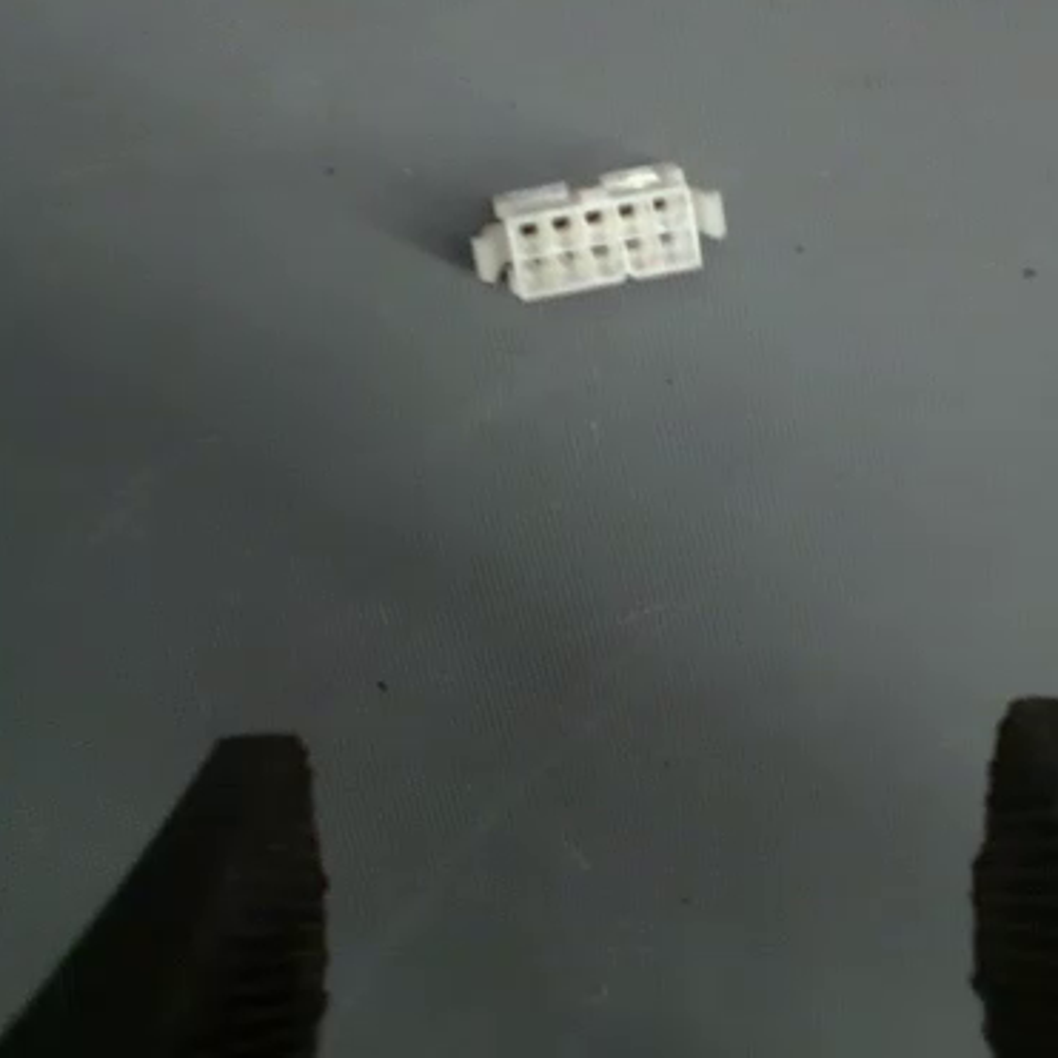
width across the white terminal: 1.2 centimetres
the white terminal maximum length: 3.1 centimetres
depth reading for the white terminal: 20.6 centimetres
